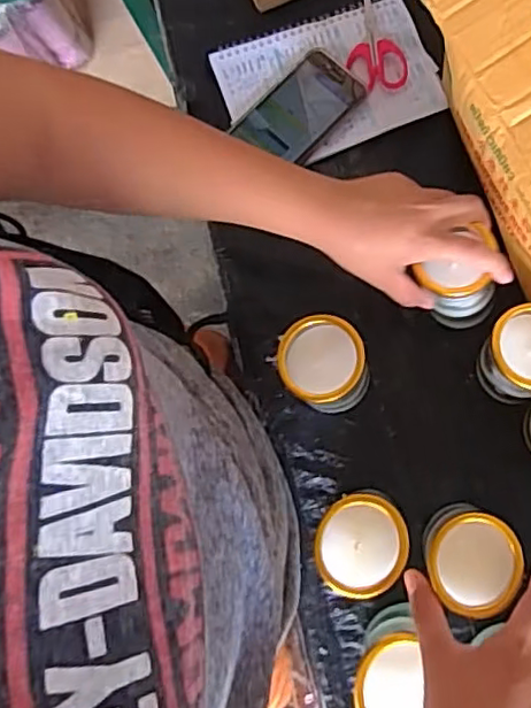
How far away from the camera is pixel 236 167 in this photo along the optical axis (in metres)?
0.45

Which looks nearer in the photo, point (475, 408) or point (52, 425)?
point (52, 425)

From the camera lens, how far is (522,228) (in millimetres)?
489

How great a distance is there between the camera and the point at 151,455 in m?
0.28

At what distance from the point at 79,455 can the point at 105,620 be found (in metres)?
0.05

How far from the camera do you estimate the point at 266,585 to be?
1.344 feet

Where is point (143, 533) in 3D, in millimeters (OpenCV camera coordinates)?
(-39, 61, 272)

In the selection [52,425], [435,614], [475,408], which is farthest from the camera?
[475,408]

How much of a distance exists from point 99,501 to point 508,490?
0.41 metres

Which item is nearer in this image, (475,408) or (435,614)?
(435,614)

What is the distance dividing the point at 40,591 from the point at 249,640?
199 millimetres

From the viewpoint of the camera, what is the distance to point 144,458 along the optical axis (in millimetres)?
277

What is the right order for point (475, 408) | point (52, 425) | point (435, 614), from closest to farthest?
point (52, 425) → point (435, 614) → point (475, 408)

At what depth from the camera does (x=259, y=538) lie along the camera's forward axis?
405mm

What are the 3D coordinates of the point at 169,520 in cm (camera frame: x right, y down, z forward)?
(-3.2, 6.0, 28.5)

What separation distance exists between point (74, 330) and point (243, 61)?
502 millimetres

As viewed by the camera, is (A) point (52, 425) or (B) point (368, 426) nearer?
(A) point (52, 425)

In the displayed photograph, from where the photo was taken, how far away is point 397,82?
0.63 meters

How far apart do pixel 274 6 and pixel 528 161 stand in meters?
0.36

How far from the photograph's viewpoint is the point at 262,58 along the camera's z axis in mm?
662

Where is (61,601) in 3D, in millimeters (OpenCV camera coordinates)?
(-58, 73, 242)

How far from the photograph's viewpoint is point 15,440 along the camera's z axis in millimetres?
231

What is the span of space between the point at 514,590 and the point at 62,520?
320 mm
